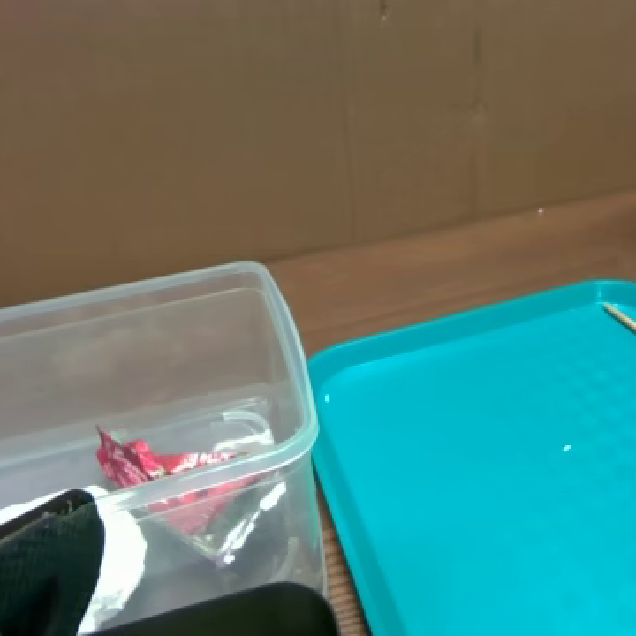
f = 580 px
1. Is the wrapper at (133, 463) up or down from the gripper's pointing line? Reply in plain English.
Move down.
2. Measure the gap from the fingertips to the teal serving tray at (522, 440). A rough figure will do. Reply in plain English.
My estimate: 11 inches.
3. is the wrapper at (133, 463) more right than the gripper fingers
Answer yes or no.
no
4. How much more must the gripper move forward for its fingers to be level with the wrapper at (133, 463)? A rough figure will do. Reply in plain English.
8 inches from the fingertips.
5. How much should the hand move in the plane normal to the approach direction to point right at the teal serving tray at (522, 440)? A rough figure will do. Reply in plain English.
Go 3 inches right and 6 inches down.
